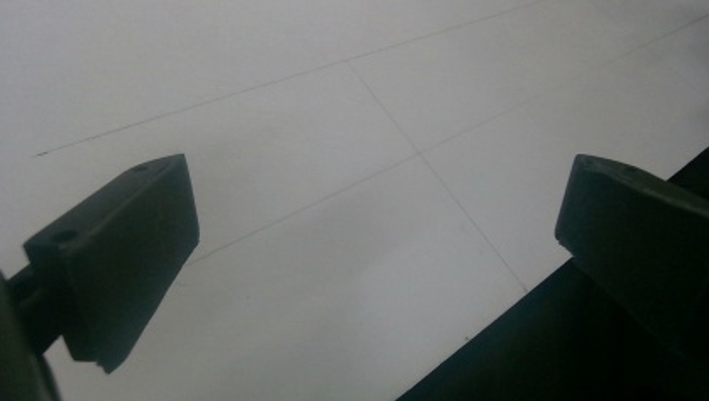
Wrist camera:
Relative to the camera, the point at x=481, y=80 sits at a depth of 29.4 cm.
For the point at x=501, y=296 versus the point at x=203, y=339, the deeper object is the point at x=501, y=296.
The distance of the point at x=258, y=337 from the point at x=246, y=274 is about 3.2 cm.
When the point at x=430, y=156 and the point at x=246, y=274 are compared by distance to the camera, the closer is the point at x=246, y=274.
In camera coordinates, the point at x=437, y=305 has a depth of 19.9 cm.
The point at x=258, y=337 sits 17.4 cm from the camera.
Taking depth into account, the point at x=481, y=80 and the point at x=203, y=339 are 26.6 cm apart.
